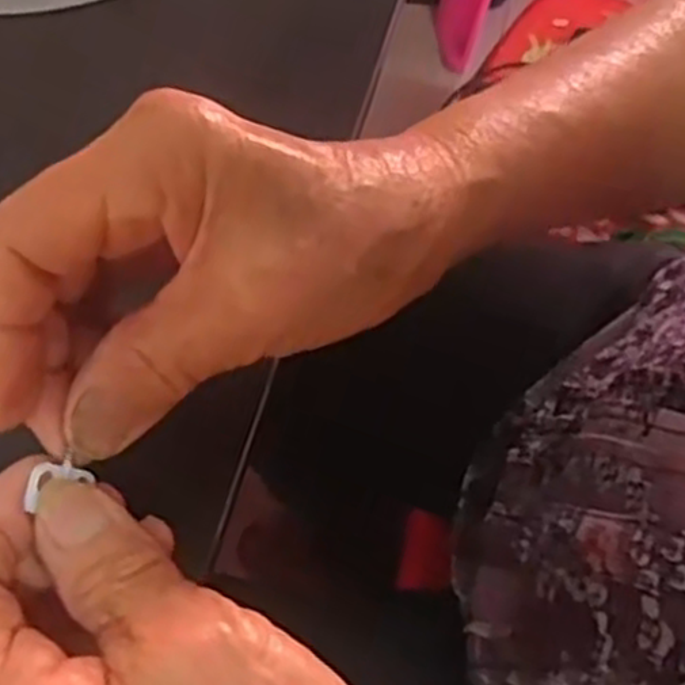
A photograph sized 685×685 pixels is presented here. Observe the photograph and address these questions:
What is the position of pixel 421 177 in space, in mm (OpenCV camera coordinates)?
(19, -40, 229)

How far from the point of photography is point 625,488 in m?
0.35

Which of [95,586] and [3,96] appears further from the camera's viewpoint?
[3,96]

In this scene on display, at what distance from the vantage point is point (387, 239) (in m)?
0.22

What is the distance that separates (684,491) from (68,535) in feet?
0.66

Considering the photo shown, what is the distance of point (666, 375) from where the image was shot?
36.5cm

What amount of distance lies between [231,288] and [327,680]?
3.19 inches

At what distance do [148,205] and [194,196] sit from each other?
1.0 centimetres

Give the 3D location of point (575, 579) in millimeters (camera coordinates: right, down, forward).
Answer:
(80, 81, 350)

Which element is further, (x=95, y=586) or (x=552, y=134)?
(x=552, y=134)

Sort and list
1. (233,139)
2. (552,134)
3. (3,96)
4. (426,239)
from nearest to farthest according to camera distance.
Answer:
(233,139), (426,239), (552,134), (3,96)

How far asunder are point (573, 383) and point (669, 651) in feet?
0.52

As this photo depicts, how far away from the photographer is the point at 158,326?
0.700 ft

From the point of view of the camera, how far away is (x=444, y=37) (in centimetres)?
133.8

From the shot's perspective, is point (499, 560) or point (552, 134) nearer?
point (552, 134)

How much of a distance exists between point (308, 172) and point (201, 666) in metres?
0.10

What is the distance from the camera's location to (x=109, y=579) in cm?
20.2

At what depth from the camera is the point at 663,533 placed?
0.32 m

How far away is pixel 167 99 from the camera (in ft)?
0.66

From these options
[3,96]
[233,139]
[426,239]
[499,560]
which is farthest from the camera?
[499,560]

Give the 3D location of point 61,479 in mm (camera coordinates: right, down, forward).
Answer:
(-65, 32, 219)

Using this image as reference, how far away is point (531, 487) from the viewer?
0.41 meters

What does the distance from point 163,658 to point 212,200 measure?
9.3 centimetres
